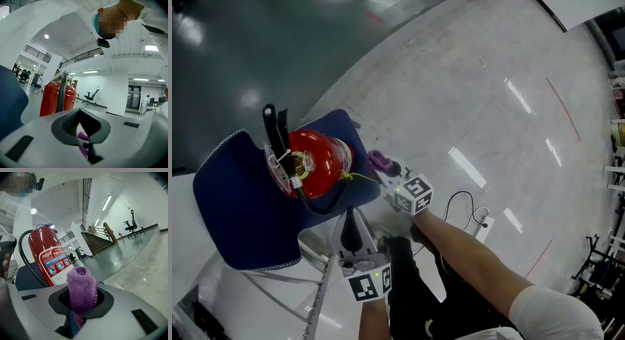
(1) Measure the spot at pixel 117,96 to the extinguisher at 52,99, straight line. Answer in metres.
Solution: 3.02
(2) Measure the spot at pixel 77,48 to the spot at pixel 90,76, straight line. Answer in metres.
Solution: 3.79
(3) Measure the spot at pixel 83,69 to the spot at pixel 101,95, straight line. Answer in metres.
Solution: 2.29
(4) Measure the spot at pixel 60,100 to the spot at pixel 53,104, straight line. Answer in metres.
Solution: 0.05
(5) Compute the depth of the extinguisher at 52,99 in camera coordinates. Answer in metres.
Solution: 0.12
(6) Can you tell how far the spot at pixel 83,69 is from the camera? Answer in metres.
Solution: 3.74
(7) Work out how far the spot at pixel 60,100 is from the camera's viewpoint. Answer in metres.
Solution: 0.10
